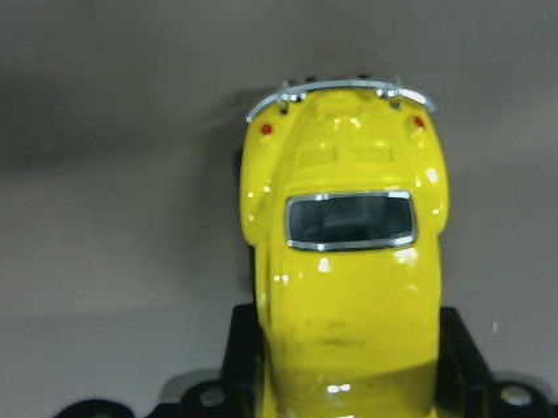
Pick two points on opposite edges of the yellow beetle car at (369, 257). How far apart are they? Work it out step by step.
Real size ≈ 4.0 cm
Edge pixels: (254, 257), (439, 257)
Apparent size = 439 - 254 = 185 px
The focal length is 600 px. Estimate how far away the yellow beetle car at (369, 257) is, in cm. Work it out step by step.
Distance = focal length · real size / apparent size = 600 · 4.0 / 185 = 13.0 cm
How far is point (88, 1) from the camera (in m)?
0.144
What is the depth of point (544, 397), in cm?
11.2
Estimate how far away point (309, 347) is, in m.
0.125
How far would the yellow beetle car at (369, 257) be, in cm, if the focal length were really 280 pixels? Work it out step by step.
Distance = focal length · real size / apparent size = 280 · 4.0 / 185 = 6.1 cm
